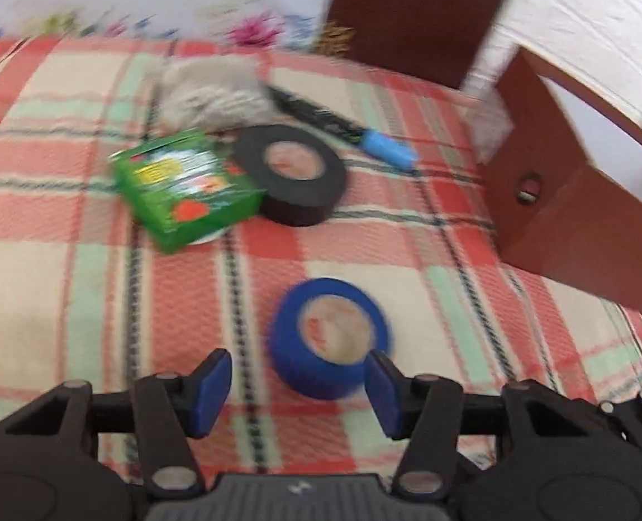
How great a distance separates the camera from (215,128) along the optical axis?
0.823ft

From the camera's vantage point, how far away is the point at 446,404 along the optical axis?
8.7 centimetres

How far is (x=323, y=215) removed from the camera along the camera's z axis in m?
0.241

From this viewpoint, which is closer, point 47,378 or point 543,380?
point 47,378

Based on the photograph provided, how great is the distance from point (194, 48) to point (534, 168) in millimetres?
299

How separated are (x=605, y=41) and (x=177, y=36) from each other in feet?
1.960

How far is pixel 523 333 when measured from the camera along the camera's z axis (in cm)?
24.7

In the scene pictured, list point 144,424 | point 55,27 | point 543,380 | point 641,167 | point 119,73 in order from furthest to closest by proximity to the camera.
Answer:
point 641,167, point 55,27, point 119,73, point 543,380, point 144,424

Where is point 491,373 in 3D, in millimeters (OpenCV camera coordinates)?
(99, 64, 219)

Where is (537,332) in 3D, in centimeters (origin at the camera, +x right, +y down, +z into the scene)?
(14.8, 4.8, 25.3)

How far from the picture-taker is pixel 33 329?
0.148 meters

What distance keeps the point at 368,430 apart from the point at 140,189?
0.158m

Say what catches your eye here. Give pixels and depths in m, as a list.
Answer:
- brown wooden open box (604, 215): 0.232 m

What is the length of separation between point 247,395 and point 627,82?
2.497 feet

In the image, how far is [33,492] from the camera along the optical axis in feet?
0.157

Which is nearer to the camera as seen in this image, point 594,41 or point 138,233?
point 138,233

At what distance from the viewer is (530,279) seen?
0.938 feet

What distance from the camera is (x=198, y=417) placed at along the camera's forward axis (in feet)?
0.303
